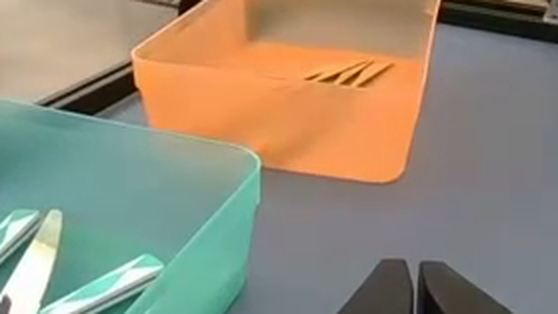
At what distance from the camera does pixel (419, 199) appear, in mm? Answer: 394 mm
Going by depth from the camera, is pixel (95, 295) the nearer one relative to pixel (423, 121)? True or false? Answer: True
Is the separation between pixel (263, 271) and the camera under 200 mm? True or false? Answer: False
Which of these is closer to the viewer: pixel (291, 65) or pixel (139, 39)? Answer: Pixel (291, 65)
